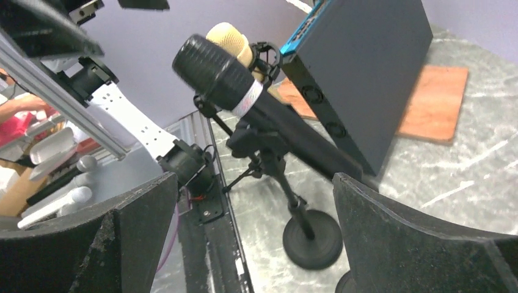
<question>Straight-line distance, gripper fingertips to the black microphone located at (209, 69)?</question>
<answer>approx 0.102 m</answer>
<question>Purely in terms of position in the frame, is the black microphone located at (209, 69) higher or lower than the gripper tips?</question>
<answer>higher</answer>
